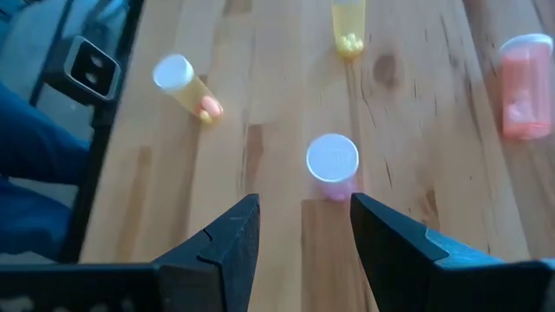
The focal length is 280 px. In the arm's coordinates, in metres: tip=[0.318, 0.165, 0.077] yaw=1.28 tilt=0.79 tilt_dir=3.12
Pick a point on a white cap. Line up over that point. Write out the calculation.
White cap: at (331, 165)
Going straight down, the gripper lands at: (333, 232)
Error right in the picture ≈ 0.007 m
Error up in the picture ≈ 0.027 m
Picture right, in the arm's axes = (cos(yaw), sin(yaw)) = (cos(1.28), sin(1.28)) = (0.287, 0.958)
Picture up, in the arm's axes = (-sin(yaw), cos(yaw)) = (-0.958, 0.287)
Move = error right × picture right + error up × picture up = 0.007 × (0.287, 0.958) + 0.027 × (-0.958, 0.287) = (-0.024, 0.014) m
Goal = tip + move = (0.318, 0.165) + (-0.024, 0.014) = (0.294, 0.179) m
Distance to move = √((-0.024)² + 0.014²) = 0.028 m
Lined up before moving (within 0.02 m)? 0.028 ≥ 0.02, so no
